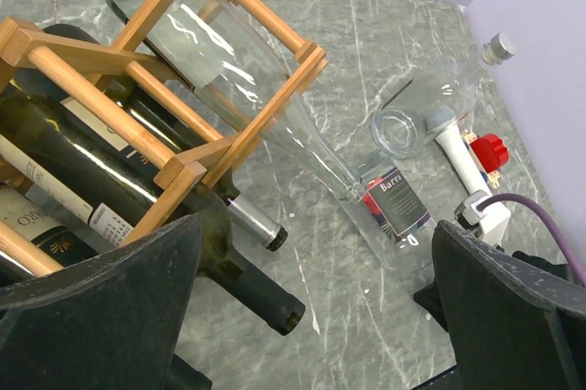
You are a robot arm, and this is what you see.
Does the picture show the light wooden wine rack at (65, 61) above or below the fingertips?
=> The light wooden wine rack at (65, 61) appears above the fingertips in the picture.
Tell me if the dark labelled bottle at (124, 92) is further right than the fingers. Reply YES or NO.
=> NO
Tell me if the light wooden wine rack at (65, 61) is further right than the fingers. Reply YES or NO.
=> NO
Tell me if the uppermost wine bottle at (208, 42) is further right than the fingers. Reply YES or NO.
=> NO
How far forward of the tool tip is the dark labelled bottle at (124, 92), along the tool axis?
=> 18.2 cm along the approach axis.
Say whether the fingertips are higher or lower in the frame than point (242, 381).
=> In the frame, the fingertips appear higher than point (242, 381).
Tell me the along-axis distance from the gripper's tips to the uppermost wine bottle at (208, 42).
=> Around 22.6 cm to go.
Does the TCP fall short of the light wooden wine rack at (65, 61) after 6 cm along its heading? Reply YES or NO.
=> YES
